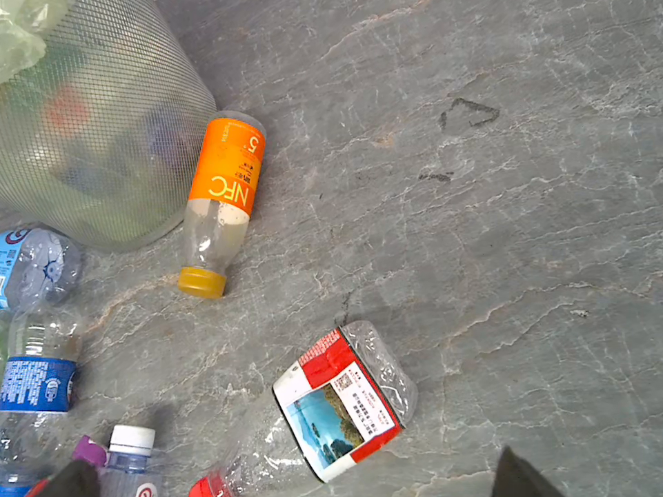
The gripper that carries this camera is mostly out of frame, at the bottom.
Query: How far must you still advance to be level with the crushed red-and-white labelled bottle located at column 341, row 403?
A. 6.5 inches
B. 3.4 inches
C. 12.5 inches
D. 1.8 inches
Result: A
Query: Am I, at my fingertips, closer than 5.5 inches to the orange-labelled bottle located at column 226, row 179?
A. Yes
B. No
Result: B
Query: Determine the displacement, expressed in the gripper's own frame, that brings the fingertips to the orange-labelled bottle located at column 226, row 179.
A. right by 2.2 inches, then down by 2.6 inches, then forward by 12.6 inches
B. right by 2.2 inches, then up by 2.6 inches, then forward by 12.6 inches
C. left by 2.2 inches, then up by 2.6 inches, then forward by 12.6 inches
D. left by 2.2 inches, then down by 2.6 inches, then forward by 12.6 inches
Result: D
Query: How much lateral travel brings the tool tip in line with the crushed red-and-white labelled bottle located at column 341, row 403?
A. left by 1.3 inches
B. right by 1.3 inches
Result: B
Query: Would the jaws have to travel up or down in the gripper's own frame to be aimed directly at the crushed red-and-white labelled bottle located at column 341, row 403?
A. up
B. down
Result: B
